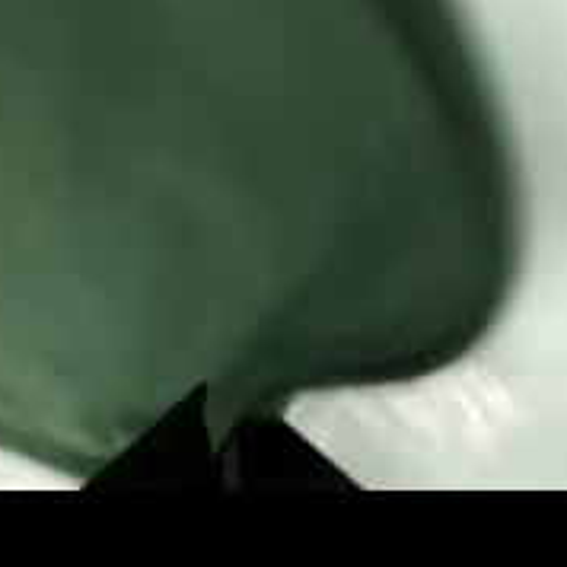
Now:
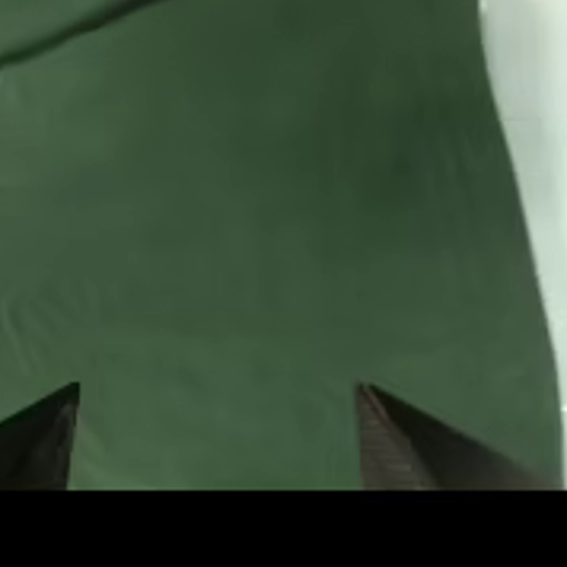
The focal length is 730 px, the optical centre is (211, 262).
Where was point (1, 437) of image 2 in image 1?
on the gripper
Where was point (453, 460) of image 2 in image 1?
on the gripper
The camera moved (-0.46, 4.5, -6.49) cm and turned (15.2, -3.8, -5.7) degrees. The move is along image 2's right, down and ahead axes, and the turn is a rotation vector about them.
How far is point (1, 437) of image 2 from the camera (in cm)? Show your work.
Match in image 1: it moves with the camera, so can't triangulate
Estimated depth ≈ 15.4 cm
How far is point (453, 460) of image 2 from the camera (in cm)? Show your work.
Match in image 1: it moves with the camera, so can't triangulate
Estimated depth ≈ 14.4 cm
